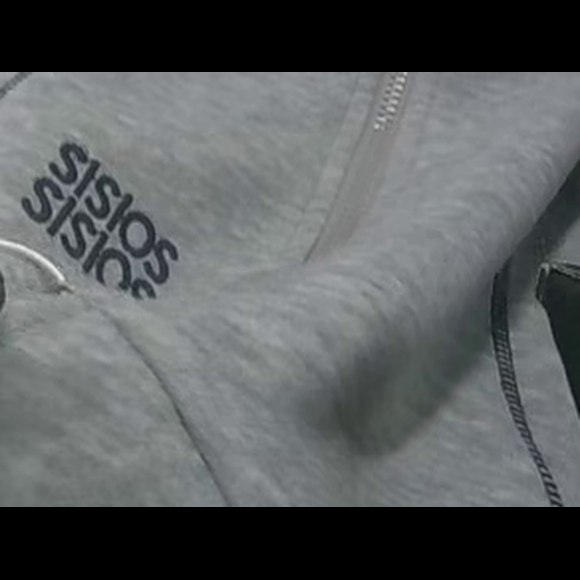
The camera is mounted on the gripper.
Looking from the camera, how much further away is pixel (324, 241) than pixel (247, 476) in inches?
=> 2.6 inches, approximately.
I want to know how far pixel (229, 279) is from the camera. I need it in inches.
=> Somewhere near 6.2 inches.
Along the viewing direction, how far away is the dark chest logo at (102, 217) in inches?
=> Estimated at 6.0 inches.
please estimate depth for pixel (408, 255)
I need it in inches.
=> Roughly 5.3 inches.
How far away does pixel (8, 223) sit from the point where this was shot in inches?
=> That's 5.7 inches.
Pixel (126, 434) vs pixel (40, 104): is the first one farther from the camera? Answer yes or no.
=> No.
